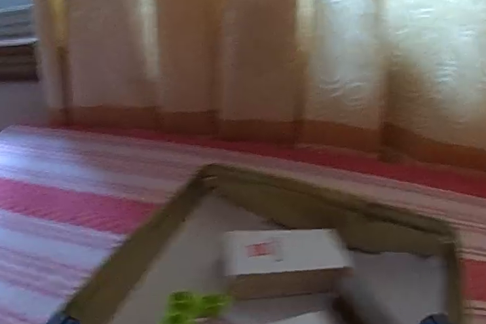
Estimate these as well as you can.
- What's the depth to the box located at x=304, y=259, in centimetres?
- 25.0 cm.
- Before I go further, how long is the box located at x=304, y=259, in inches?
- 3.2 in.
